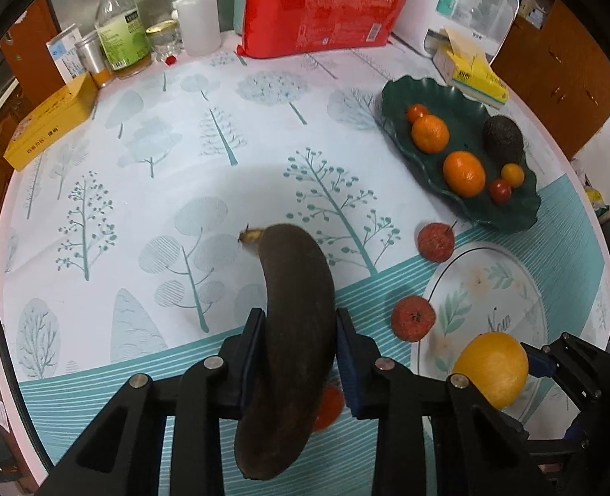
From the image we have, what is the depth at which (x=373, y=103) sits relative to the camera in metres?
0.26

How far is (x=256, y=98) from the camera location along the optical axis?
0.798ft

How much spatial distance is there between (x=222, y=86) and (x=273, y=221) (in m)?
0.20

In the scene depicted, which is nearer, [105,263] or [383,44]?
[105,263]

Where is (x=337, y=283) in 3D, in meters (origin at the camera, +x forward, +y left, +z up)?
(0.176, -0.023, -0.025)

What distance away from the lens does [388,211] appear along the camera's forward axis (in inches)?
7.98

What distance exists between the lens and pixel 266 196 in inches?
7.73

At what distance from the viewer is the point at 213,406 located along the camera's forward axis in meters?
0.06

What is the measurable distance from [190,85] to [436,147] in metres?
0.30

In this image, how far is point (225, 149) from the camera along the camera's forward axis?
21.1 cm

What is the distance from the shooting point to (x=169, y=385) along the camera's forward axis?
0.07 meters

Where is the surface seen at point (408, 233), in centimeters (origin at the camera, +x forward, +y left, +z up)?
(19.7, -8.6, 1.2)

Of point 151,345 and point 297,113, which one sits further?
point 297,113

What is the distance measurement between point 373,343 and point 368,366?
14 millimetres

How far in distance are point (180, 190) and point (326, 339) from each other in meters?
0.17

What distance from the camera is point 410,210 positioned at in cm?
20.6

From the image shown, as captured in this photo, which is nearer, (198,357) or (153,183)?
(198,357)
